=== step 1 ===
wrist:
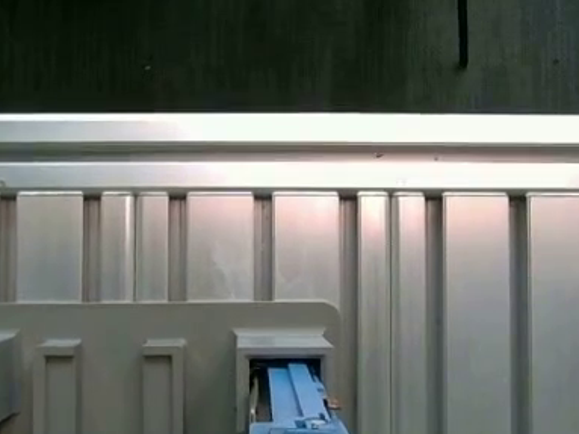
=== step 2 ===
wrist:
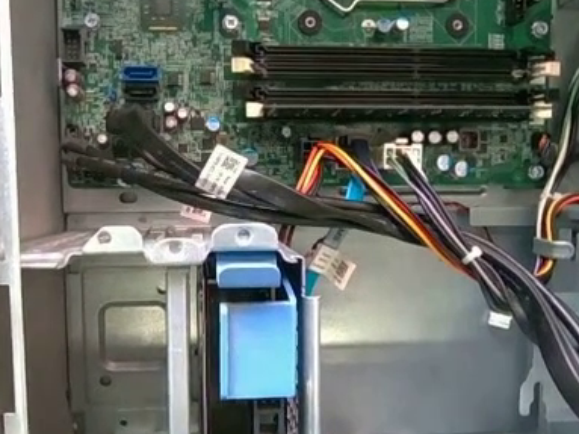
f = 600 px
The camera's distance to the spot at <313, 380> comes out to 6.8in.
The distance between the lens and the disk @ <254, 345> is 6.3in.
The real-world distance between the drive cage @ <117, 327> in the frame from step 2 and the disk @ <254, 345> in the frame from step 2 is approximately 6.6in.
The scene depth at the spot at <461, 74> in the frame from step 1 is 44.9in.
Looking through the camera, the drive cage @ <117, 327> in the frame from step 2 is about 12.0in away.
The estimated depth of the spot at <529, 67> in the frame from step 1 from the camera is 45.5in.
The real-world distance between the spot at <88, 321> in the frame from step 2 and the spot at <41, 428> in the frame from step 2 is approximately 3.0in.
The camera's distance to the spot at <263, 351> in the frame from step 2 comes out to 6.3in.
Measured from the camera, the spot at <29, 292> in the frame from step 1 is 10.4in away.
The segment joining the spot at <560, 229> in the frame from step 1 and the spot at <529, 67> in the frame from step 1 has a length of 38.1in.
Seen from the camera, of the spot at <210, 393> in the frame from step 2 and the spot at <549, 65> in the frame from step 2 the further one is the spot at <549, 65> in the frame from step 2.
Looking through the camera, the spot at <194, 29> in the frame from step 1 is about 43.6in away.
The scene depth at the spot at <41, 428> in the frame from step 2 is 9.2in.
